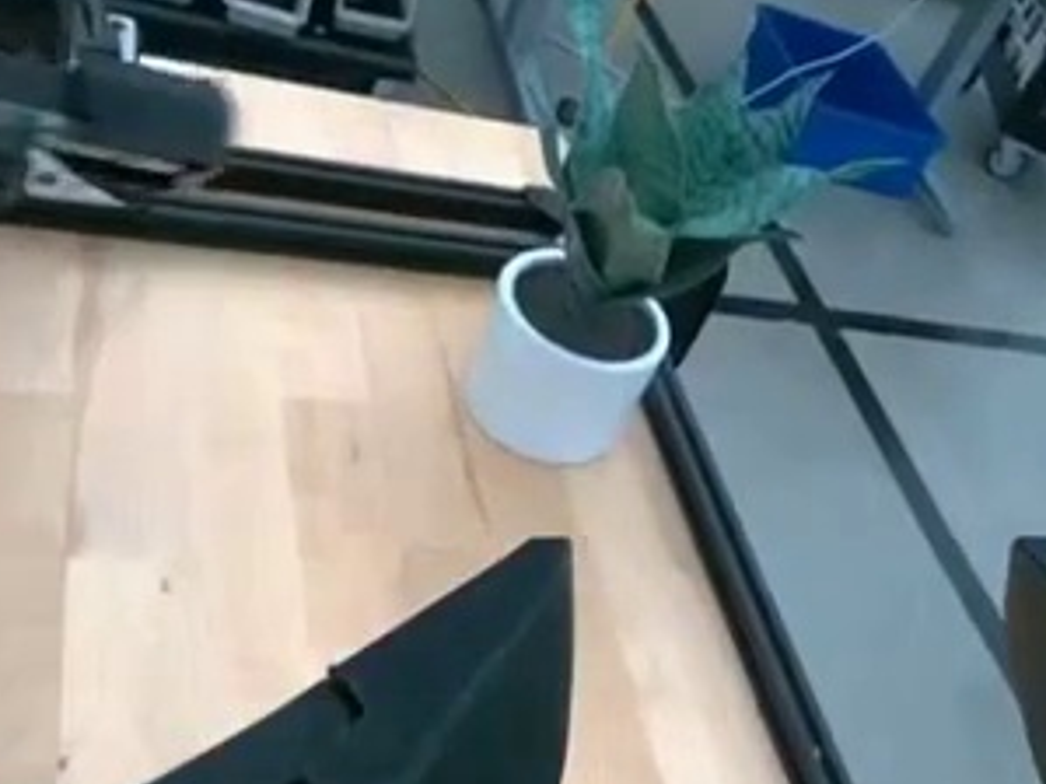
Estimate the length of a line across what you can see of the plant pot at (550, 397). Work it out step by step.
Actual size ≈ 8.6 cm
Opposite edges: (488, 325), (635, 405)
Size in pixels = √((635 - 488)² + (405 - 325)²) = 167 px
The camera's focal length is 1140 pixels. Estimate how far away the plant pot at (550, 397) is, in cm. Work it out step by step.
Distance = focal length × actual size / size in pixels = 1140 × 8.6 / 167 = 58.7 cm
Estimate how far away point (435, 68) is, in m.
2.54
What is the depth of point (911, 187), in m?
3.05
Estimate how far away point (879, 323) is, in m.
2.54
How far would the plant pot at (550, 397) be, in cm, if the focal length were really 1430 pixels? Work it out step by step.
Distance = focal length × actual size / size in pixels = 1430 × 8.6 / 167 = 73.6 cm
